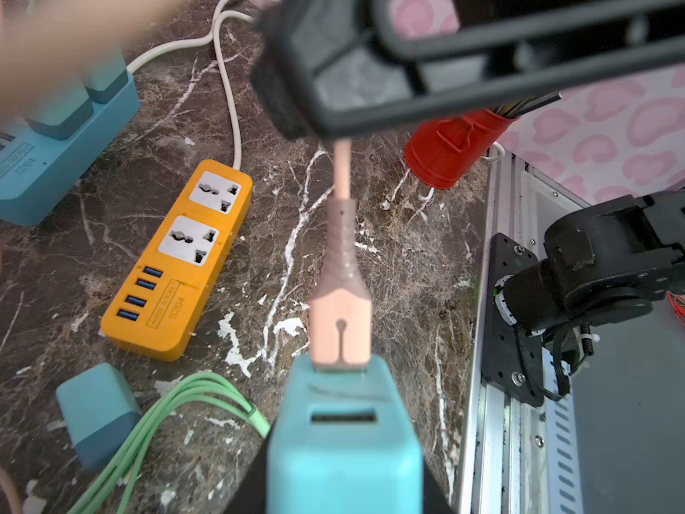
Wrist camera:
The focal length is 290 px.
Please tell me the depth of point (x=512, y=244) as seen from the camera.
It's 16.2 inches away.
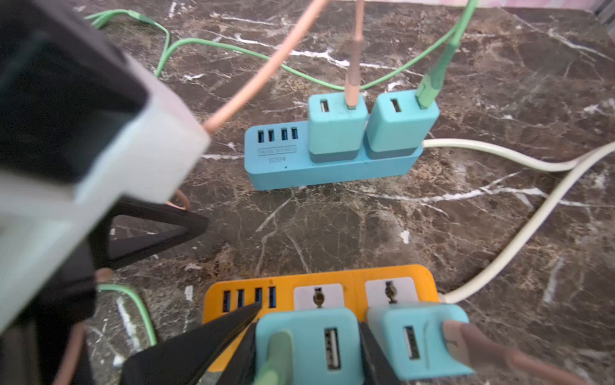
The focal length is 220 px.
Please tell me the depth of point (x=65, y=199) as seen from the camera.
It's 1.9 inches away.
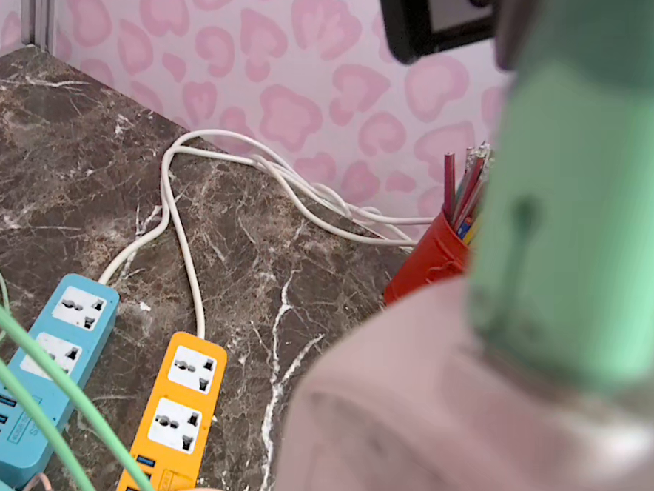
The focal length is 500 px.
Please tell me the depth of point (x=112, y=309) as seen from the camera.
It's 14.8 inches away.
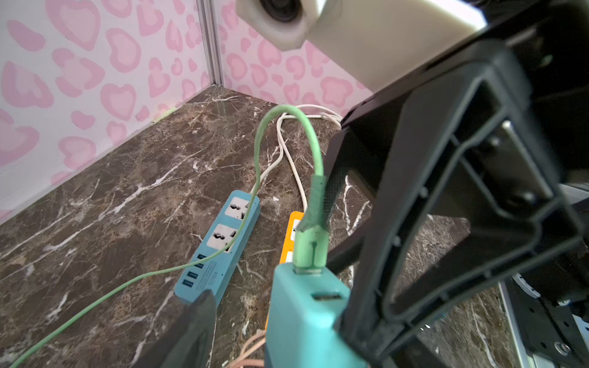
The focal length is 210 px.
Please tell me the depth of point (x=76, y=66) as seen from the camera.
It's 14.0 inches away.
